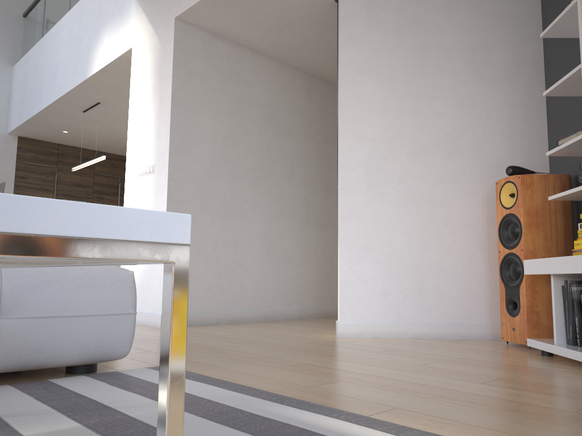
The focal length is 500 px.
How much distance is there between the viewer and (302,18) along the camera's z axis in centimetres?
412

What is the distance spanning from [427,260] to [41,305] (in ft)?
7.92

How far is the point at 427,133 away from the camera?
11.5 ft

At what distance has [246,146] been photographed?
4557mm

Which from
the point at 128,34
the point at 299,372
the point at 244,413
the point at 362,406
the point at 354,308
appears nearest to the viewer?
the point at 244,413

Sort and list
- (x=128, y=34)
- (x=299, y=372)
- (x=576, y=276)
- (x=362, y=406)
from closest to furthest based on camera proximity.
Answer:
(x=362, y=406), (x=299, y=372), (x=576, y=276), (x=128, y=34)

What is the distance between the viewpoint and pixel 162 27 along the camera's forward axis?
4.28 meters

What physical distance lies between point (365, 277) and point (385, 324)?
1.09ft

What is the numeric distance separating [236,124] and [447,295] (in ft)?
7.66

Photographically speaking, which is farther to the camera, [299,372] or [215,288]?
[215,288]

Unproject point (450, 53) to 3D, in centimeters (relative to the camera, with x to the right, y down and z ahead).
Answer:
(113, -117, 356)

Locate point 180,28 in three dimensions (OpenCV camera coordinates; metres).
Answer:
(-0.91, -1.57, 4.17)

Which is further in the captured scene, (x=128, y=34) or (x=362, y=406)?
(x=128, y=34)

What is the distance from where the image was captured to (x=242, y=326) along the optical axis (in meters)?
3.99

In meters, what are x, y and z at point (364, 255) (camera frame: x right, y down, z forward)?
(0.49, 0.25, 3.41)

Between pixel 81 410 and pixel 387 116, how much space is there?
109 inches

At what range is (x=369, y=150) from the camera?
349 cm

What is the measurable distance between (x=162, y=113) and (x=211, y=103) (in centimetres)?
43

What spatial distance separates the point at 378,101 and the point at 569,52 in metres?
1.22

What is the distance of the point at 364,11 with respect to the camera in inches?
142

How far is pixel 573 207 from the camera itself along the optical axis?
3139mm

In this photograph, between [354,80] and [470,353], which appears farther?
[354,80]

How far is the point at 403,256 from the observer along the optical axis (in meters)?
3.40
